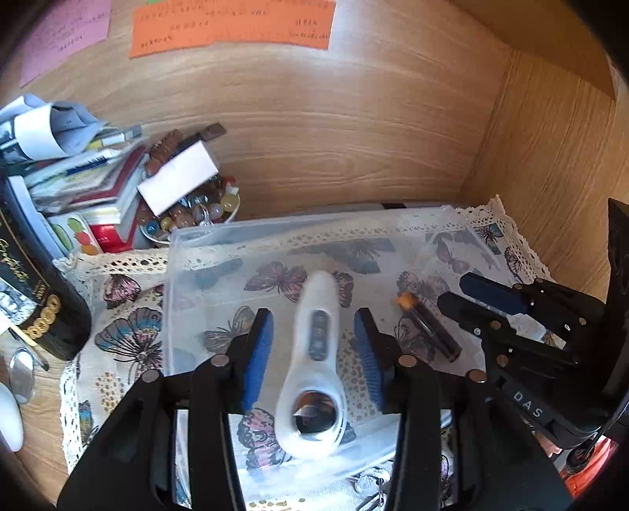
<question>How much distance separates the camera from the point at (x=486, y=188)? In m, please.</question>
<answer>Roughly 0.342 m.</answer>
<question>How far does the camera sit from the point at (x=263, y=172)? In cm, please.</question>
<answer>Depth: 27.8 cm.</answer>
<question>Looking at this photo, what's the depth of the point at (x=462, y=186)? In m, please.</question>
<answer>The point at (x=462, y=186) sits about 0.396 m away.</answer>
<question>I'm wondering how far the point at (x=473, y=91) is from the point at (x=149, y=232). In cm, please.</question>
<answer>~46.7 cm</answer>
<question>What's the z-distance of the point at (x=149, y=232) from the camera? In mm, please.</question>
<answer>Approximately 181 mm.</answer>
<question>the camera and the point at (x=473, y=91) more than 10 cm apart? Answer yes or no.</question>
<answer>Yes</answer>
